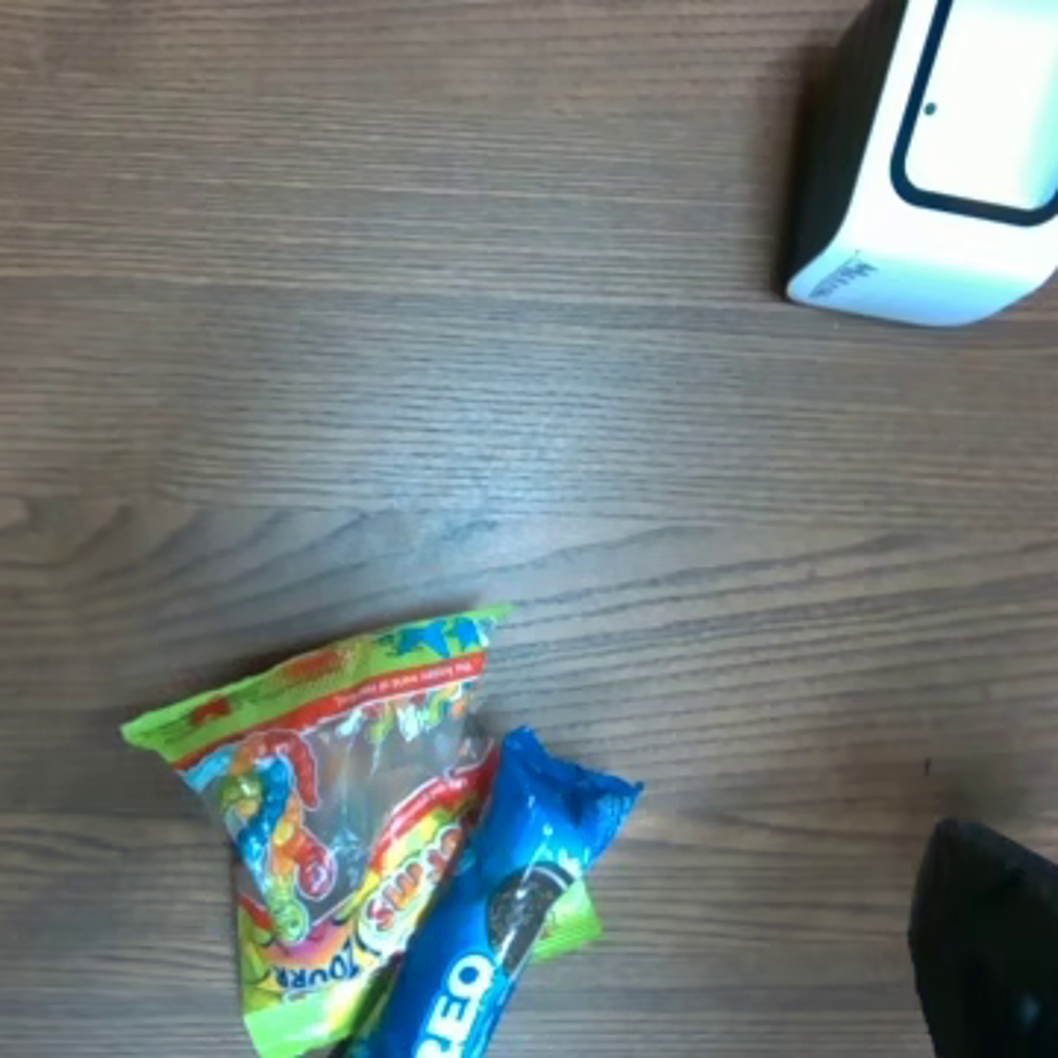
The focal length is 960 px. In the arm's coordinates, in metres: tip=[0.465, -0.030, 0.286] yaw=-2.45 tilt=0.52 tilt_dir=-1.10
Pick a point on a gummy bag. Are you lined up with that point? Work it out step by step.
Gummy bag: at (330, 750)
Going straight down, the gripper lands at: (307, 658)
Offset right in the image ≈ 0.008 m
Offset up in the image ≈ -0.031 m
Image right, in the arm's axes = (cos(yaw), sin(yaw)) = (cos(-2.45), sin(-2.45)) = (-0.770, -0.638)
Image up, in the arm's axes = (-sin(yaw), cos(yaw)) = (0.638, -0.770)
Move = offset right · image right + offset up · image up = 0.008 · (-0.770, -0.638) + (-0.031) · (0.638, -0.770) = (-0.026, 0.019) m
Target = tip + move = (0.465, -0.030) + (-0.026, 0.019) = (0.439, -0.011) m
Distance to move = √((-0.026)² + 0.019²) = 0.032 m
Lined up (within 0.02 m)? 0.032 ≥ 0.02, so no
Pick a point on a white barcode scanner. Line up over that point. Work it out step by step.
White barcode scanner: at (977, 83)
Going straight down, the gripper lands at: (307, 658)
Offset right in the image ≈ 0.233 m
Offset up in the image ≈ 0.208 m
Image right, in the arm's axes = (cos(yaw), sin(yaw)) = (cos(-2.45), sin(-2.45)) = (-0.770, -0.638)
Image up, in the arm's axes = (-sin(yaw), cos(yaw)) = (0.638, -0.770)
Move = offset right · image right + offset up · image up = 0.233 · (-0.770, -0.638) + 0.208 · (0.638, -0.770) = (-0.047, -0.309) m
Target = tip + move = (0.465, -0.030) + (-0.047, -0.309) = (0.418, -0.339) m
Distance to move = √((-0.047)² + (-0.309)²) = 0.313 m
Lined up before moving (within 0.02 m)? 0.313 ≥ 0.02, so no
